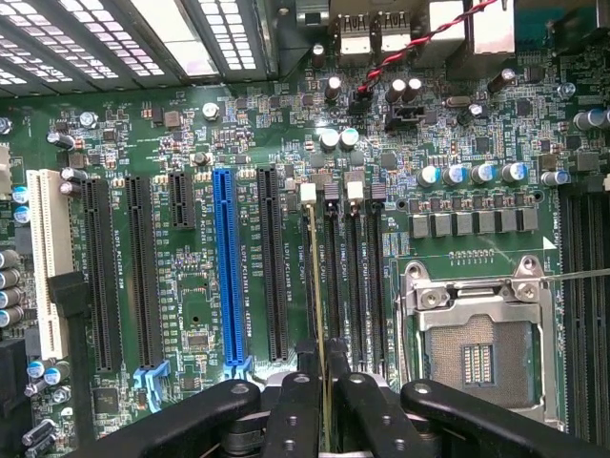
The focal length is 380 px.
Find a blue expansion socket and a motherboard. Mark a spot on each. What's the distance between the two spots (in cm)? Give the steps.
Blue expansion socket: pixel (226, 266), depth ~ 17.4 cm
Motherboard: pixel (191, 143), depth ~ 18.1 cm
Difference in the image plane ~ 6.1 cm
Depth difference = 18.1 - 17.4 = 0.7 cm
Total distance = sqrt(difference in the image plane**2 + depth difference**2) = sqrt(6.1**2 + 0.7**2) = 6.1 cm
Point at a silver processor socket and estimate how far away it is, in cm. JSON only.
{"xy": [477, 343], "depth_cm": 18.1}
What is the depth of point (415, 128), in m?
0.181
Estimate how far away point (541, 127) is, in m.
0.181
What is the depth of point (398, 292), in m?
0.182
